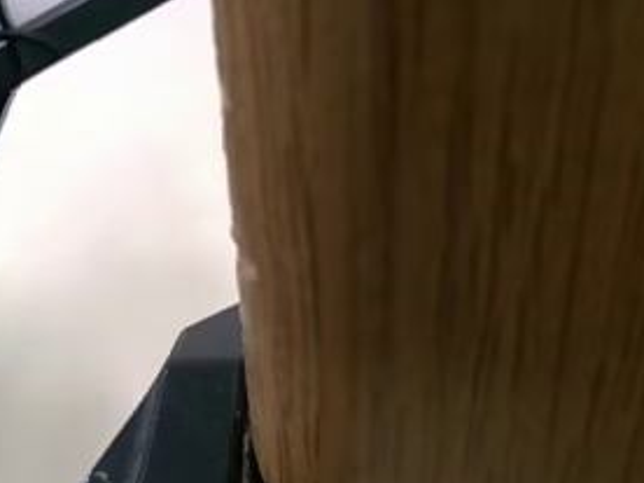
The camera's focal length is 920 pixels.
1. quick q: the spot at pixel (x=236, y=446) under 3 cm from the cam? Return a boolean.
false
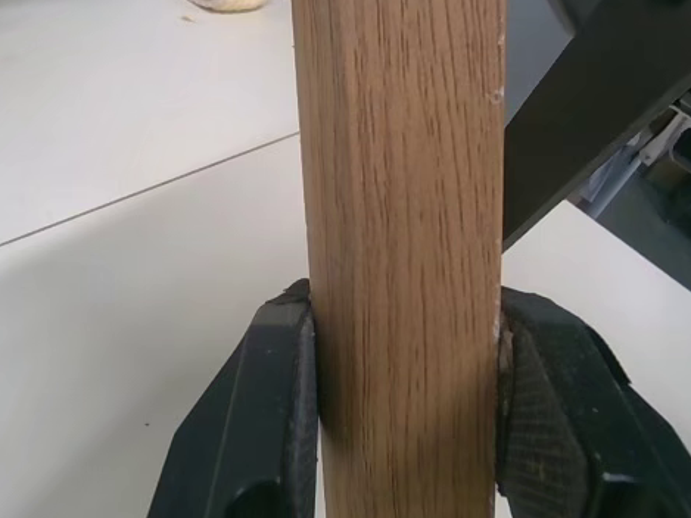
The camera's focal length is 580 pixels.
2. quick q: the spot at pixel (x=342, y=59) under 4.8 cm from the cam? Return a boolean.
false
